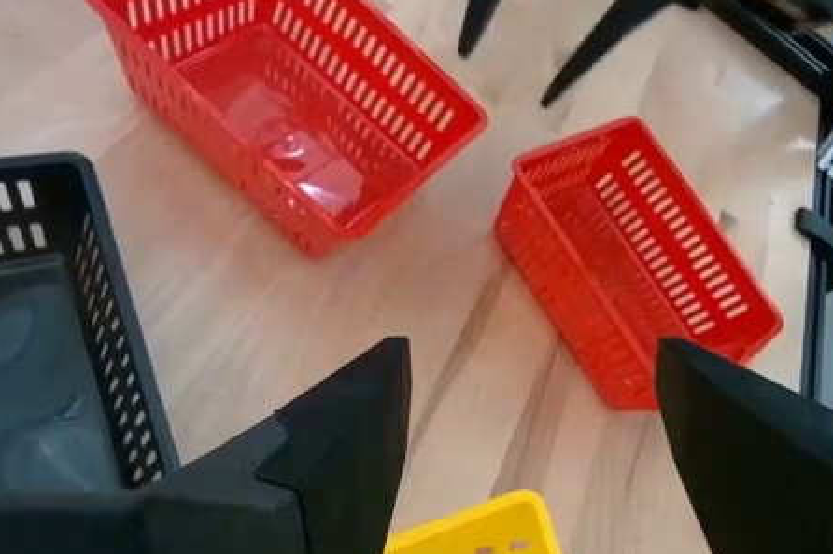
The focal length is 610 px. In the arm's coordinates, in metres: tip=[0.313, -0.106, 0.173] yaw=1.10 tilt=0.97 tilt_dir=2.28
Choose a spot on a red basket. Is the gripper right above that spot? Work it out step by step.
Red basket: at (268, 60)
Where the gripper would land: (297, 501)
Error right in the image ~ -0.049 m
Error up in the image ~ 0.225 m
Image right, in the arm's axes = (cos(yaw), sin(yaw)) = (cos(1.10), sin(1.10)) = (0.454, 0.891)
Image up, in the arm's axes = (-sin(yaw), cos(yaw)) = (-0.891, 0.454)
Move = error right * image right + error up * image up = -0.049 * (0.454, 0.891) + 0.225 * (-0.891, 0.454) = (-0.223, 0.058) m
Target = tip + move = (0.313, -0.106) + (-0.223, 0.058) = (0.090, -0.048) m
Distance to move = sqrt((-0.223)**2 + 0.058**2) = 0.230 m
Lined up (within 0.02 m)? 0.230 >= 0.02, so no
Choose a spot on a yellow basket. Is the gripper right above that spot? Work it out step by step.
Yellow basket: at (486, 549)
Where the gripper would land: (297, 501)
Error right in the image ~ 0.069 m
Error up in the image ~ -0.017 m
Image right, in the arm's axes = (cos(yaw), sin(yaw)) = (cos(1.10), sin(1.10)) = (0.454, 0.891)
Image up, in the arm's axes = (-sin(yaw), cos(yaw)) = (-0.891, 0.454)
Move = error right * image right + error up * image up = 0.069 * (0.454, 0.891) + (-0.017) * (-0.891, 0.454) = (0.046, 0.054) m
Target = tip + move = (0.313, -0.106) + (0.046, 0.054) = (0.359, -0.052) m
Distance to move = sqrt(0.046**2 + 0.054**2) = 0.071 m
Lined up (within 0.02 m)? 0.071 >= 0.02, so no
